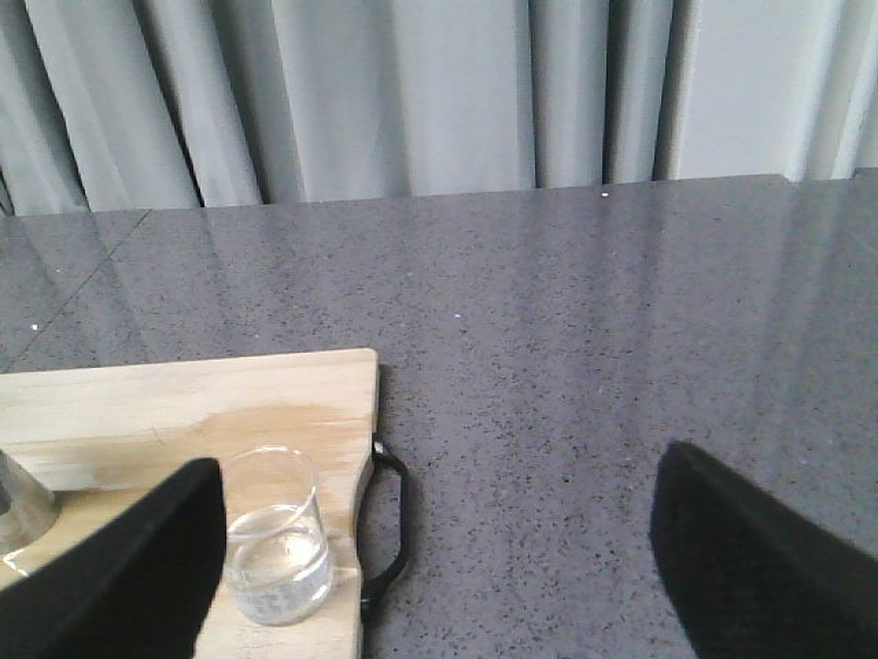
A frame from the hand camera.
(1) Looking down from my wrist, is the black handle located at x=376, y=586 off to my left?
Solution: yep
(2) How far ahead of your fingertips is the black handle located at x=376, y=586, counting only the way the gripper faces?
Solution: 143 mm
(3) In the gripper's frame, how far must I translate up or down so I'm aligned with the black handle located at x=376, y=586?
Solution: down 150 mm
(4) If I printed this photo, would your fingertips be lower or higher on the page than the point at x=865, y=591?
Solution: higher
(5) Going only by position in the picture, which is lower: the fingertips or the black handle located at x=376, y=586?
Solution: the black handle located at x=376, y=586
